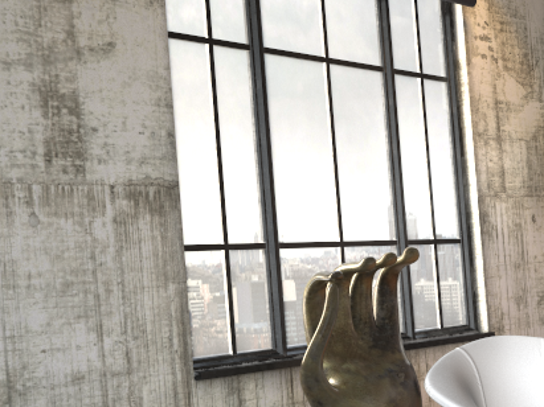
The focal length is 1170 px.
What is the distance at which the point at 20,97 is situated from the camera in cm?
503

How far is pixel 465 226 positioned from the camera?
7.41m

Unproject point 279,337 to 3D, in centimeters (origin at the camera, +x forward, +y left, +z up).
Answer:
(608, -4, -70)

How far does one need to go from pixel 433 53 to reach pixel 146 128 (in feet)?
8.41

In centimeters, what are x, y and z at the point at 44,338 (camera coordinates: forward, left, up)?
(497, 94, -57)

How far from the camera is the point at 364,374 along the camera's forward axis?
18.2ft

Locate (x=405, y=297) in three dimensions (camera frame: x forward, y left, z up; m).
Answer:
(6.90, -0.79, -0.56)

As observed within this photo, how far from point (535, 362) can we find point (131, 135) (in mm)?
2127

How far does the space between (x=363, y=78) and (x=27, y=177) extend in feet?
8.19

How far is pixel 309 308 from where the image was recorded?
18.5ft

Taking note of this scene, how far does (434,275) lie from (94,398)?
2.74m

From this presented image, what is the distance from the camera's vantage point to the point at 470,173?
7.45m

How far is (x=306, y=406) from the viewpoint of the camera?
605 cm

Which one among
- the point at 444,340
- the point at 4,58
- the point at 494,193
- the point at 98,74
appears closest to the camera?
the point at 4,58

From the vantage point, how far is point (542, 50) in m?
8.20

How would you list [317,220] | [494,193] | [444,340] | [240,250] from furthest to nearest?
[494,193], [444,340], [317,220], [240,250]

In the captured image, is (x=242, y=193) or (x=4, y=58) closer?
(x=4, y=58)

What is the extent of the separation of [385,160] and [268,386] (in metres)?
1.73

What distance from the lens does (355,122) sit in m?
6.77

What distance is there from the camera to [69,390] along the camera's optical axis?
502 centimetres

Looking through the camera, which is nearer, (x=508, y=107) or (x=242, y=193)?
(x=242, y=193)

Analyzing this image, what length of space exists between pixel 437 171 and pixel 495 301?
0.94 meters
